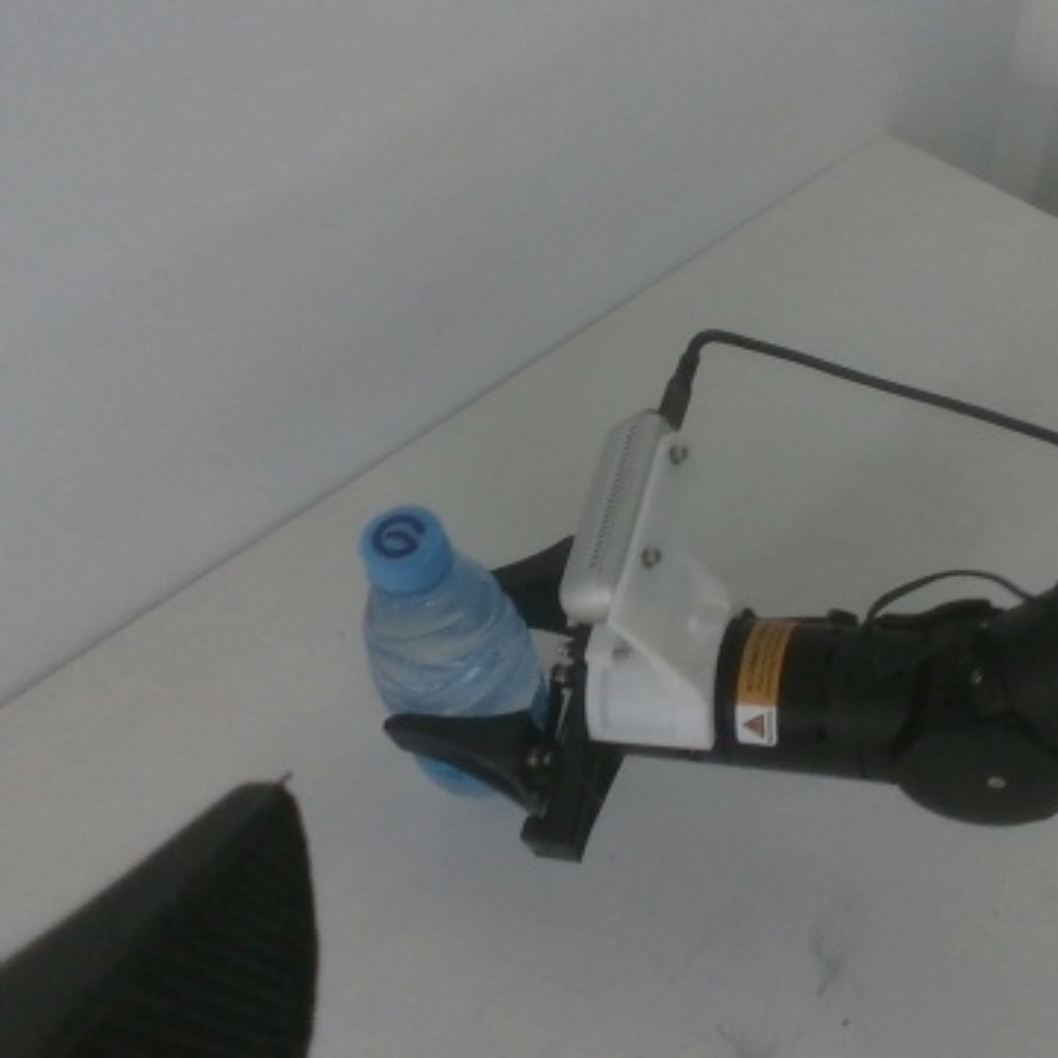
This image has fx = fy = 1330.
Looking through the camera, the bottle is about 49cm away.
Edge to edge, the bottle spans 6cm.
